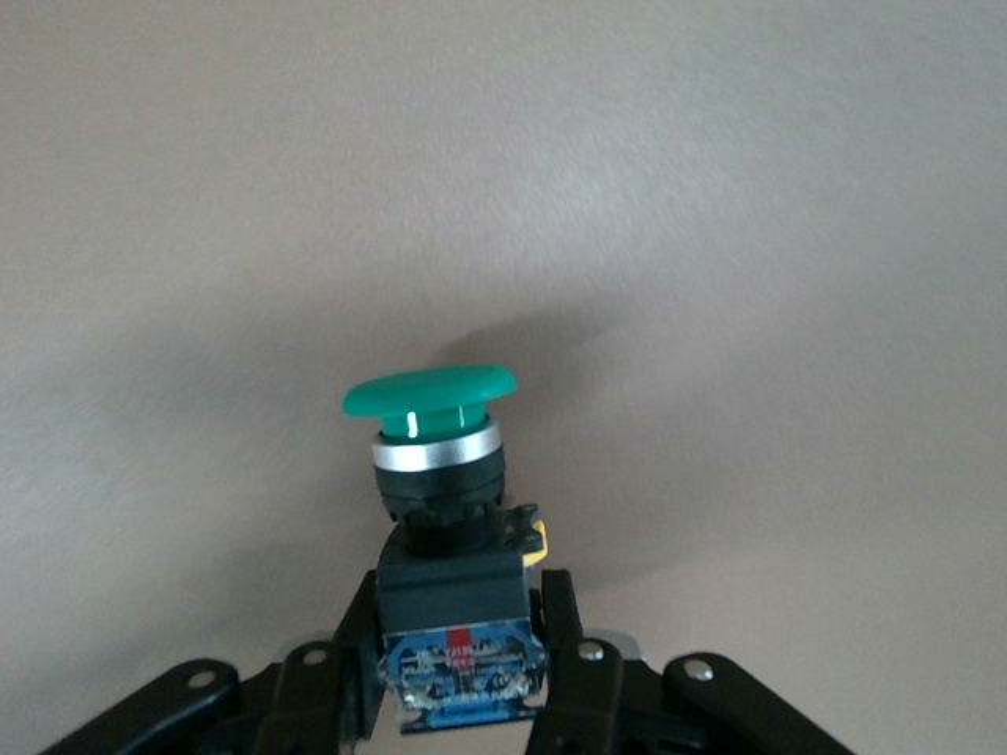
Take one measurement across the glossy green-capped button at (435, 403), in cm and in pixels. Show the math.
Actual size ≈ 3.4 cm
Edges: (352, 415), (503, 395)
Size in the image = √((503 − 352)² + (415 − 395)²) = 152 px
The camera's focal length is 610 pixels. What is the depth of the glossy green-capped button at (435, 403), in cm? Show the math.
Distance = focal length × actual size ÷ size in the image = 610 × 3.4 ÷ 152 = 13.6 cm
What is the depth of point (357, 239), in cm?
16.2
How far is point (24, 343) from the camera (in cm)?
16.6
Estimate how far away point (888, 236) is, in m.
0.164
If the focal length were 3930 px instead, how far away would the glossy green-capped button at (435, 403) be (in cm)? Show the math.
Distance = focal length × actual size ÷ size in the image = 3930 × 3.4 ÷ 152 = 87.9 cm
